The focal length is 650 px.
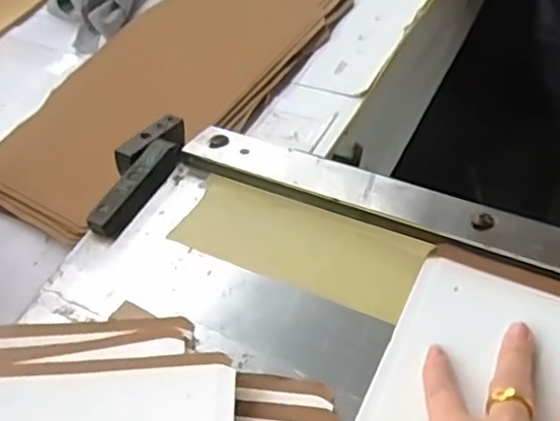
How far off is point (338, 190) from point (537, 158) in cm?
78.9

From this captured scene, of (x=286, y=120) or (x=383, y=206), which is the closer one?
(x=383, y=206)

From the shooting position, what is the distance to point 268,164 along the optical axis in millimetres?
429

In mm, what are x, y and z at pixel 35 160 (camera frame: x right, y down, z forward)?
(-229, -47, 614)

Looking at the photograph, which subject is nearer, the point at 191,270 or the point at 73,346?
the point at 73,346

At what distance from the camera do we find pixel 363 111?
644 mm

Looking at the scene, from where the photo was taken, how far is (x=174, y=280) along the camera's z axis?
38.9cm

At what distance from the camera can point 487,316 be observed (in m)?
0.352

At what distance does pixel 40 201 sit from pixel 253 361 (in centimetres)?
32.7

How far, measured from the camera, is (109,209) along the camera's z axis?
0.413m

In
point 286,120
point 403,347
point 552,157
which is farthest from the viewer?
point 552,157

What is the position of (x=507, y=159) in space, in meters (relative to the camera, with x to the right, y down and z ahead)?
(0.391, -0.087, 1.105)

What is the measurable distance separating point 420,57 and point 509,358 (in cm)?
52.2

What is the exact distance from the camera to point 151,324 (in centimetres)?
36.6

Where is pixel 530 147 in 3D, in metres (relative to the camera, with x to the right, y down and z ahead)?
(0.423, -0.106, 1.086)

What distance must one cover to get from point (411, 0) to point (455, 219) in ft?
1.414

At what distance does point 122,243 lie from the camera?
0.409 m

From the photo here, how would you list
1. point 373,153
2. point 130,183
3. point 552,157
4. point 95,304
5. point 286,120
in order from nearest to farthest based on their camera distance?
point 95,304 → point 130,183 → point 286,120 → point 373,153 → point 552,157

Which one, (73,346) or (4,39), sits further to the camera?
(4,39)

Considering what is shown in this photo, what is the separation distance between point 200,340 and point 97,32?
1.731 ft

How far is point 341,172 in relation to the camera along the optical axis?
42.3 cm

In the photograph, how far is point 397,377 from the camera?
335mm

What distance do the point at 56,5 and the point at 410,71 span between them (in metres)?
0.436
